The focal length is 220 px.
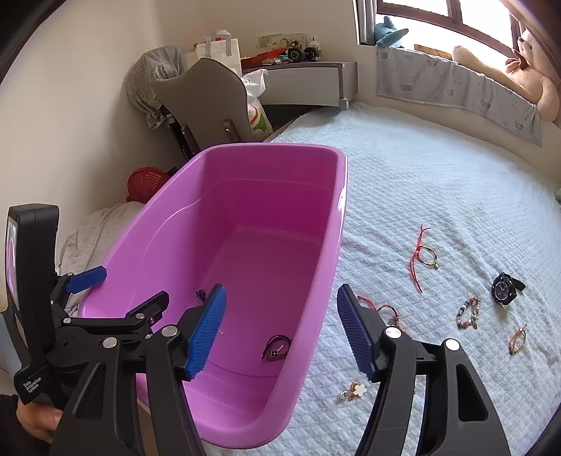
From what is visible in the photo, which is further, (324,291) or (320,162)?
(320,162)

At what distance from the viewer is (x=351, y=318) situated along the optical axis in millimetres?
96

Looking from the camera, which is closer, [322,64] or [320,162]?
[320,162]

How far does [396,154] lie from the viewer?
0.607m

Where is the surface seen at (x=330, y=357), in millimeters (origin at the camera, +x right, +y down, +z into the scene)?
(70, 172, 274)

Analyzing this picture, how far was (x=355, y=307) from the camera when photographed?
97 mm

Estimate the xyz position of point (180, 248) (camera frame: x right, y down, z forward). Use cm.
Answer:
(-16.4, 1.5, 32.3)

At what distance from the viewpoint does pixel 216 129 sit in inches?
30.29

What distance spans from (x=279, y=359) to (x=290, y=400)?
0.193 m

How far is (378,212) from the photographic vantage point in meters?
0.447

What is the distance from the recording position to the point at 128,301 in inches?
8.88

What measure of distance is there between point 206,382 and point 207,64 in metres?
0.804

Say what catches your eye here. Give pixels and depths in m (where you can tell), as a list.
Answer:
- beaded bracelet (468, 312)
- small flower charm (357, 391): 0.232 m
- black watch (505, 288)
- white quilted bed (438, 196): 0.456 m
- red string bracelet (423, 256)
- dark red bracelet (275, 347)

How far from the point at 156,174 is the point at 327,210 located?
86.5 centimetres

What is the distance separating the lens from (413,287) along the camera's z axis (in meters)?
0.323

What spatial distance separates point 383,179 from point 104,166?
1269 mm

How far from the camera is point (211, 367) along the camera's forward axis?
0.280 metres
